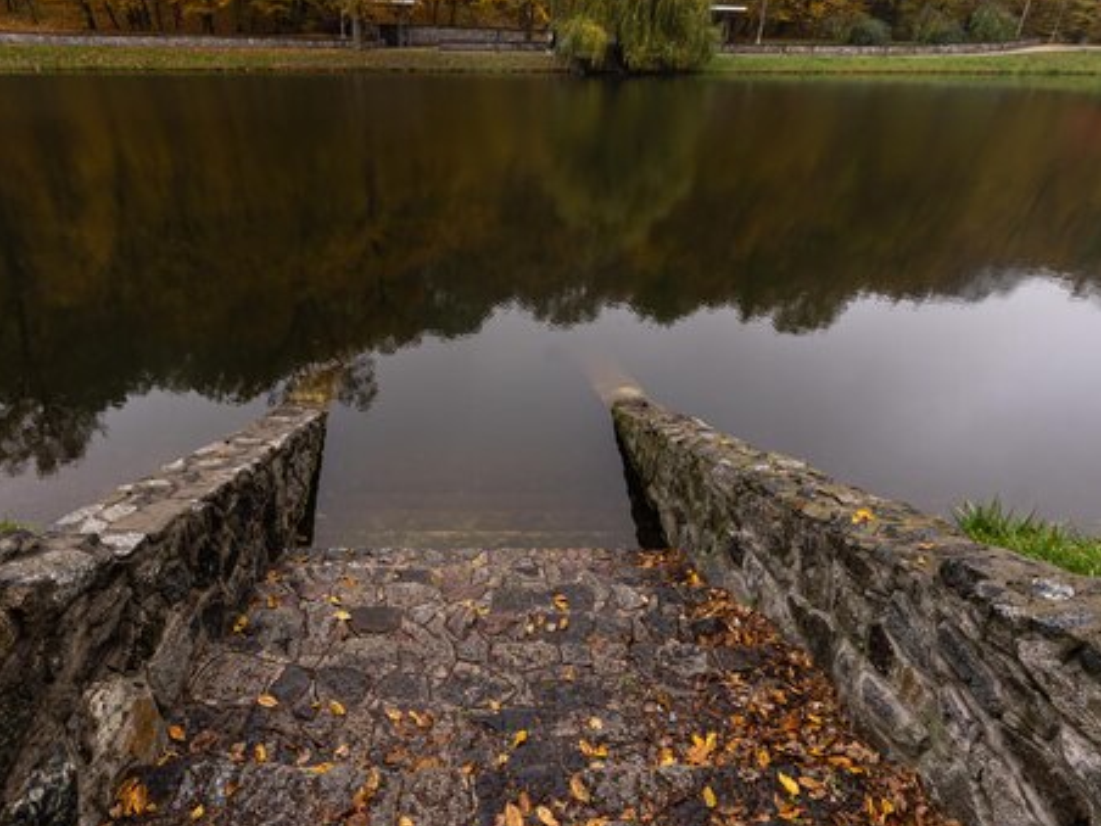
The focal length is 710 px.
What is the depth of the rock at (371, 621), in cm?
500.0
